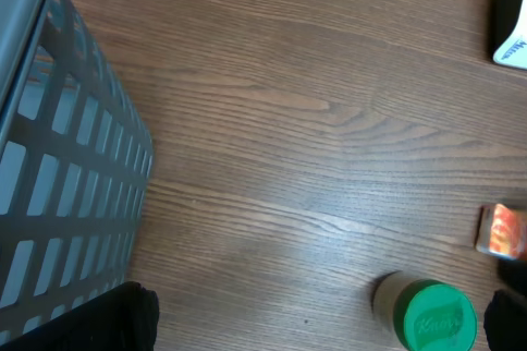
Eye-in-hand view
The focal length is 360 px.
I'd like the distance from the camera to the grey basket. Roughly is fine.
0.14 m, roughly.
